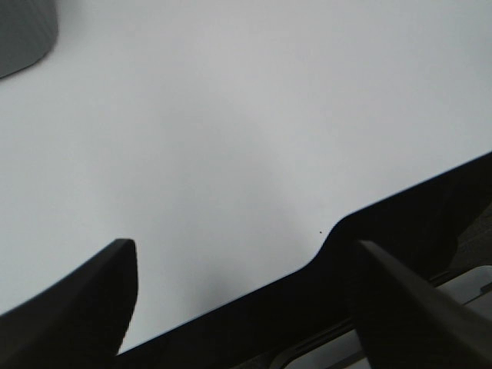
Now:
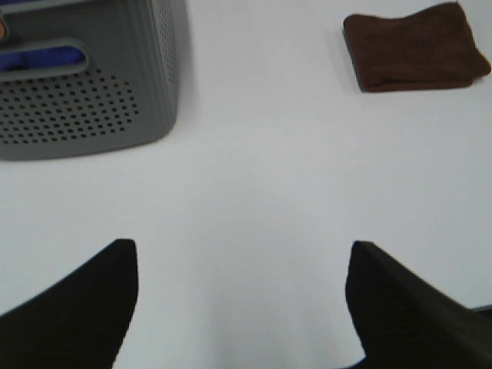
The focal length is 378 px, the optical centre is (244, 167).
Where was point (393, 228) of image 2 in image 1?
[334, 119]
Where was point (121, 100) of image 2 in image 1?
out of view
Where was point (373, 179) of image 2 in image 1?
[308, 65]
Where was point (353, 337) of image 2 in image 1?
[305, 243]
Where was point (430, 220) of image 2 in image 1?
[372, 102]
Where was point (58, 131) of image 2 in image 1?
out of view
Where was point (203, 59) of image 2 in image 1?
out of view
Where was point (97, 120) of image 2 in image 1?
out of view
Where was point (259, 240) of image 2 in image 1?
[192, 162]
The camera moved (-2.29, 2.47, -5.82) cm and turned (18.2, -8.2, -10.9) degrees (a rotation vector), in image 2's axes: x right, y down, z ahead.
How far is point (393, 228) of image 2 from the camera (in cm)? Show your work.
Match in image 1: (334, 119)
Lens distortion: small
Without the rotation = (334, 119) rotated by (-18.2, 8.2, 10.9) degrees = (392, 265)
Disparity in y = 265 - 228 = 37 px
Pixels from centre = 265 - 167 = 98 px
Depth = (focal length * move down - pixels from centre * move ahead) / disparity = (378 * 2.47 - 98 * (-5.82)) / 37 = (933.66 - (-570.36)) / 37 = 1504.02 / 37 = 40.6 cm
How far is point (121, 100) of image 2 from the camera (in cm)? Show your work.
Match in image 1: out of view, so can't triangulate
Estimated depth: about 40.6 cm
